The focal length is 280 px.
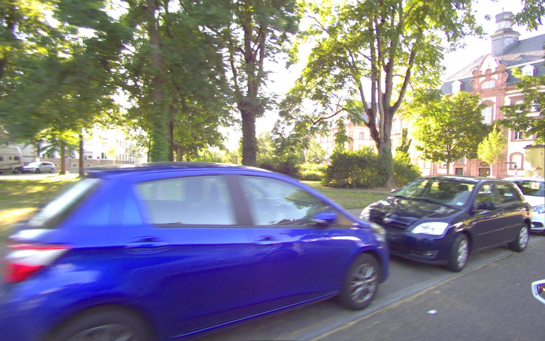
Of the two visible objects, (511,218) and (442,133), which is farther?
(442,133)

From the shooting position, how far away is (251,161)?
16607mm

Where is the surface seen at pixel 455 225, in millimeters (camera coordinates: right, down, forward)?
(2815, 792, 4339)

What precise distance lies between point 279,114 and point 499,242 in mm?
16173

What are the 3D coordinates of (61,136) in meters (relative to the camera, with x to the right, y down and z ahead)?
(-9.95, -1.62, 13.04)

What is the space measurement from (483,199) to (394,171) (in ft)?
49.3

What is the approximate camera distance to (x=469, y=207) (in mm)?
4662

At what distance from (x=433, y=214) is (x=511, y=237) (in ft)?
9.34

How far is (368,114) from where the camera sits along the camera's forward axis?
806 inches

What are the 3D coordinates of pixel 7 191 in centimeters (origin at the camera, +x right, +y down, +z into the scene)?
(-1025, 70, 1072)

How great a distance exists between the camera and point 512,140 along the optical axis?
44199 mm

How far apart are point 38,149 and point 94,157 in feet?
206

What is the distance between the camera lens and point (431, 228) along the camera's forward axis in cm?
434

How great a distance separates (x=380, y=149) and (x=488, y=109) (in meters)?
39.6

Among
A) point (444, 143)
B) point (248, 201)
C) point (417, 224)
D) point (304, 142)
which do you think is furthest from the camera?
point (444, 143)

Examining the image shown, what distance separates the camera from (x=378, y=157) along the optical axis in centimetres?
1946

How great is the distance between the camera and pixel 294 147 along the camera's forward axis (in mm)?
22506

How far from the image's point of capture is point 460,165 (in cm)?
5004

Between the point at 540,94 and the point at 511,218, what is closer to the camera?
the point at 511,218

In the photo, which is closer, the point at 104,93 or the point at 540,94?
the point at 104,93

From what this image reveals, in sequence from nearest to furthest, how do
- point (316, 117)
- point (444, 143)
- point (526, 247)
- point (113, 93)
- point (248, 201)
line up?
point (248, 201) → point (526, 247) → point (113, 93) → point (316, 117) → point (444, 143)

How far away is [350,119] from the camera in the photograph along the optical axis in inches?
773

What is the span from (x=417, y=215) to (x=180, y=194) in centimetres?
368
